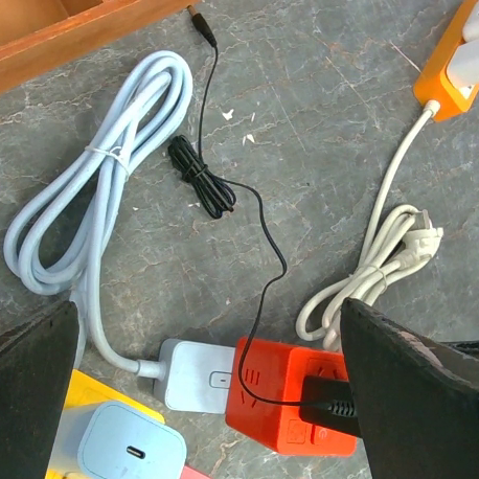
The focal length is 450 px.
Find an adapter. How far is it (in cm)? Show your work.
Pixel: (191, 386)
Opposite edges: (188, 410), (199, 343)
Size in the image = √((199 - 188)² + (410 - 343)²) = 68 px
True size ≈ 4.3 cm
Distance from the camera = focal length · true size / size in the image = 450 · 4.3 / 68 = 28.5 cm
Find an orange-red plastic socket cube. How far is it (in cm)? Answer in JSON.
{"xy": [278, 365], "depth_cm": 25.9}
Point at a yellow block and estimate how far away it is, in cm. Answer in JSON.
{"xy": [87, 391], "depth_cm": 20.4}
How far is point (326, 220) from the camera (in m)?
0.39
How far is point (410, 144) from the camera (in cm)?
44.1
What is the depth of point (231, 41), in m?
0.35
